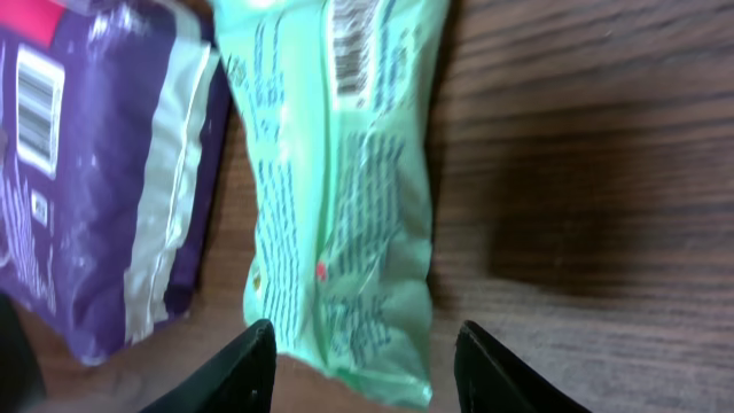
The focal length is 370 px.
> To bring the teal packet at x=329, y=59 toward the purple packet at x=116, y=92, should the gripper drag it rightward in the image?
A. yes
B. no
B
> Suppose someone exchanges the positions of the purple packet at x=116, y=92 and the teal packet at x=329, y=59; where would the purple packet at x=116, y=92 sit relative to the teal packet at x=329, y=59 in the photo, right or left?
A. right
B. left
A
